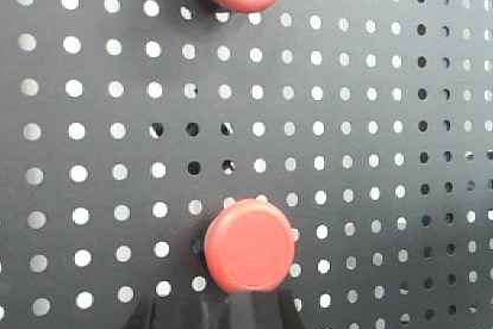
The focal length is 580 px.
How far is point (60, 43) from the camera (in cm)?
21.4
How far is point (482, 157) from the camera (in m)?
0.318
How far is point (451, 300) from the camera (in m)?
0.312
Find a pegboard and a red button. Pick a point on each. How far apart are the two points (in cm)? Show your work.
Pegboard: pixel (56, 118), depth: about 21.3 cm
Red button: pixel (249, 244), depth: about 23.1 cm
Offset in the image plane: about 8.6 cm
Depth offset = 23.1 - 21.3 = 1.8 cm
Distance = sqrt(offset in the image plane^2 + depth offset^2) = sqrt(8.6^2 + 1.8^2) = 8.8 cm
